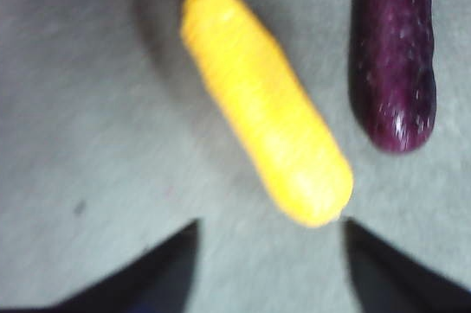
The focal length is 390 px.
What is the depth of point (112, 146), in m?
0.198
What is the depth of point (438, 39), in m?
0.252
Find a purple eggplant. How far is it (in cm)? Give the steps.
Pixel: (391, 81)
Endpoints: (350, 48), (433, 48)
Apparent size = 433 - 350 = 83 px
Physical size ~ 4.6 cm
Distance = focal length * physical size / apparent size = 390 * 4.6 / 83 = 21.6 cm
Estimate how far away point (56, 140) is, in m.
0.190
